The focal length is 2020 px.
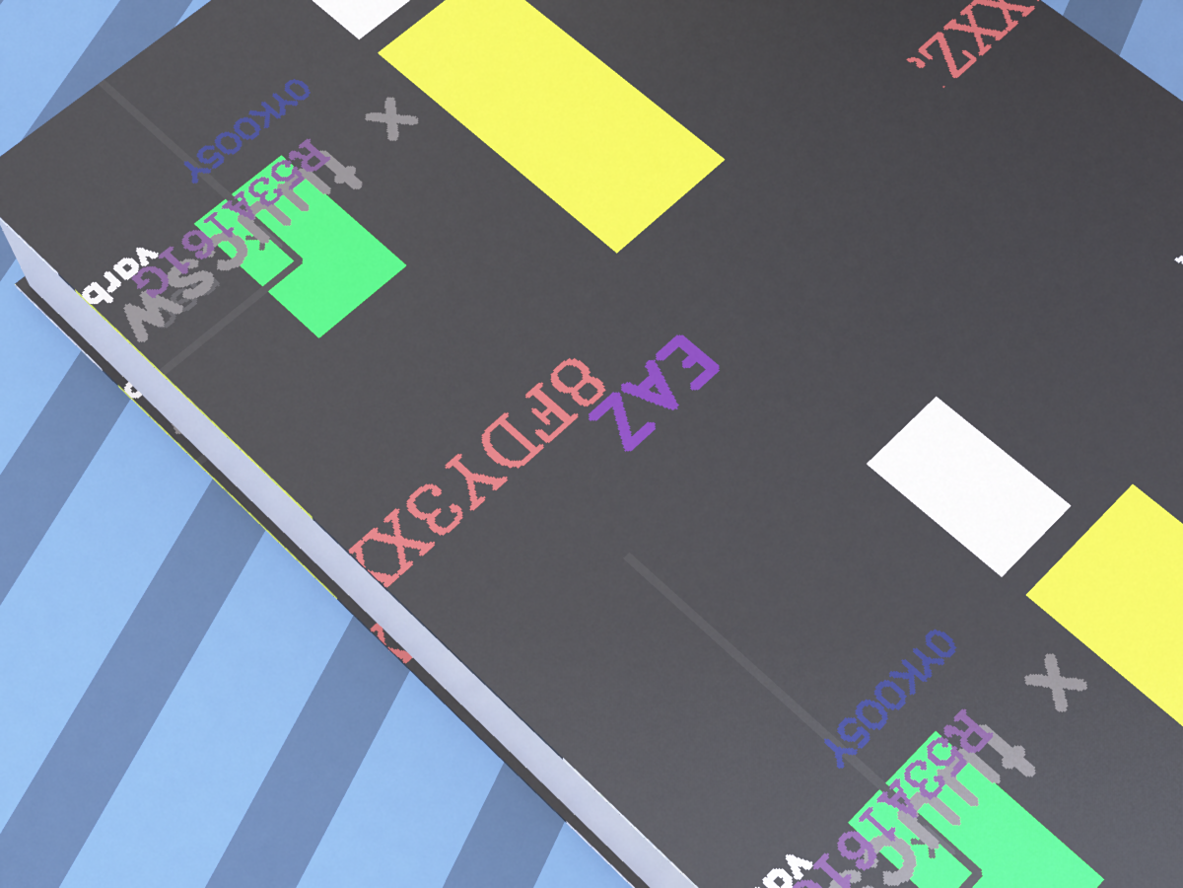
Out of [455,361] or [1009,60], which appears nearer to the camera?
[455,361]

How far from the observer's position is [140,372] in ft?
0.99

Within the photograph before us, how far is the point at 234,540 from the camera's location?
0.30m

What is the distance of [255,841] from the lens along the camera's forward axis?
0.28m

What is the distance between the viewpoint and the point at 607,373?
0.28 metres

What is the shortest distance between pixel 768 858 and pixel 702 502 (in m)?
0.05

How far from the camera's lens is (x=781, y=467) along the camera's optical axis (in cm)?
27.5

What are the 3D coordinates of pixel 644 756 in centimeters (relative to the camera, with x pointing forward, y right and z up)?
(25.7, 0.7, -4.0)

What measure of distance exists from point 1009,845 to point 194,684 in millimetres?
118

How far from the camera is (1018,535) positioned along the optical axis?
0.27 meters

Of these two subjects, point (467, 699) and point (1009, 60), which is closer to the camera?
point (467, 699)

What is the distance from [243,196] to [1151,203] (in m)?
0.13

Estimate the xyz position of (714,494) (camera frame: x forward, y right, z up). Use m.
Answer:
(0.273, 0.017, -0.007)

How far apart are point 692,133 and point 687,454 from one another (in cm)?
5.3

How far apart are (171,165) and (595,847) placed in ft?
0.38

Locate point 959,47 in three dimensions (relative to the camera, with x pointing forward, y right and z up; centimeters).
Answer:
(30.7, 5.6, 6.0)

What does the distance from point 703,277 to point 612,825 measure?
0.08 metres

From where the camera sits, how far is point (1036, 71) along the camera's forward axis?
1.001 feet

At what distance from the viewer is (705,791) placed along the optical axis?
0.26m

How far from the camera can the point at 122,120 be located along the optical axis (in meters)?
0.30
